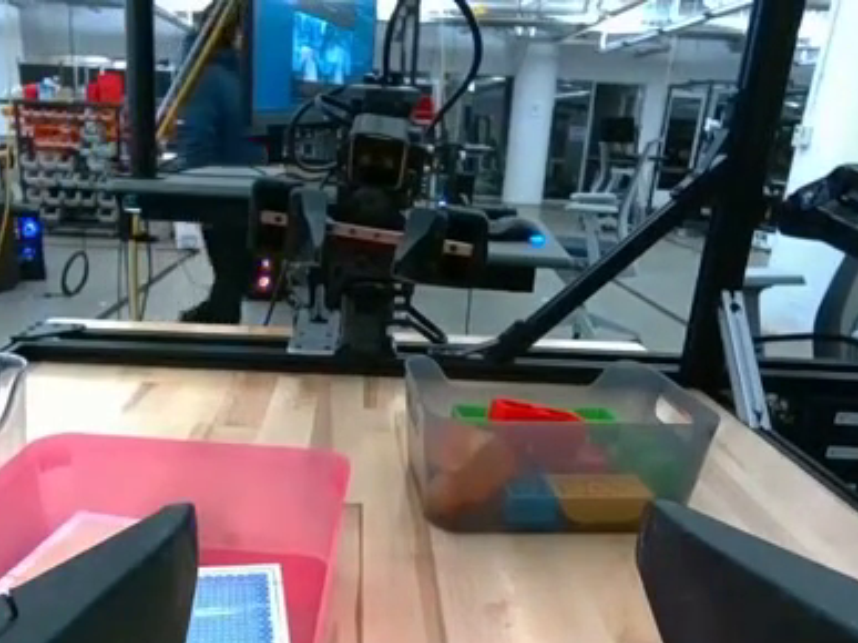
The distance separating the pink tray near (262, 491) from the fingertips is thirty-three centimetres.
